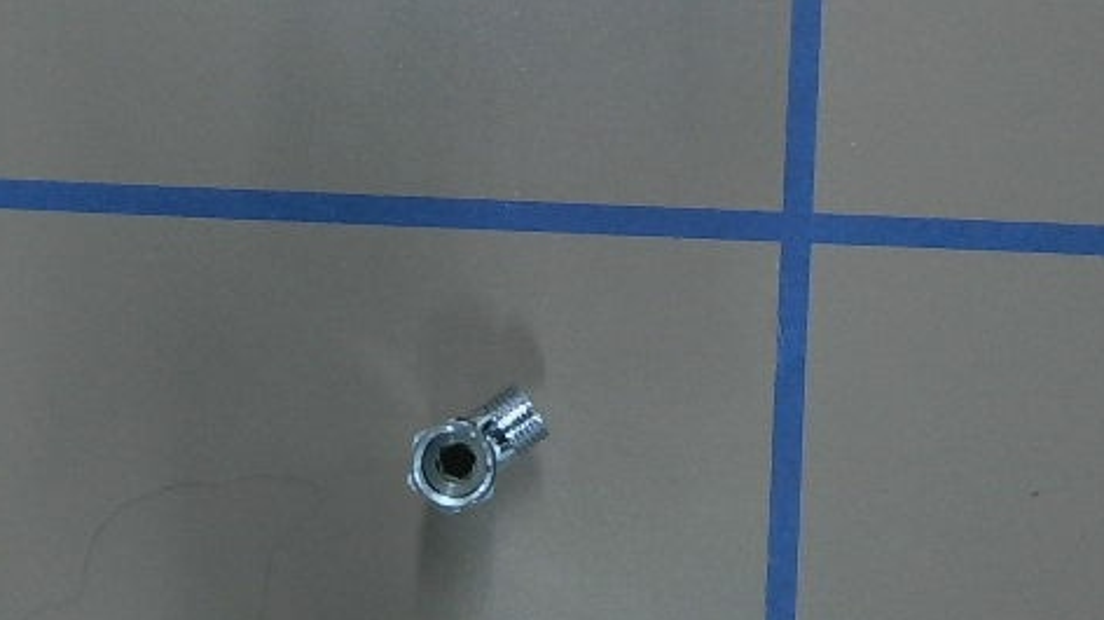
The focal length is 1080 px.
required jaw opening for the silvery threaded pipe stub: 21 mm
